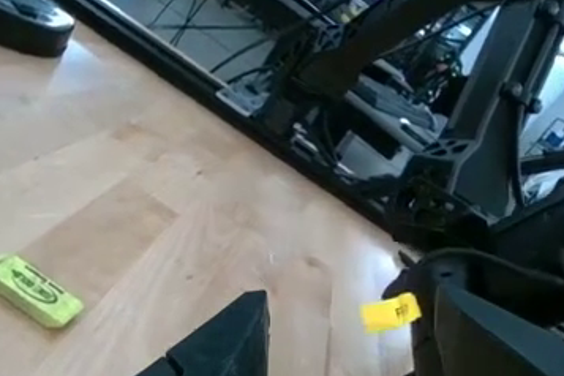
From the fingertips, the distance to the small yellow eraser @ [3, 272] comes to 7.6 inches.
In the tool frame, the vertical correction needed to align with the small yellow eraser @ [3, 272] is 1.9 inches down.
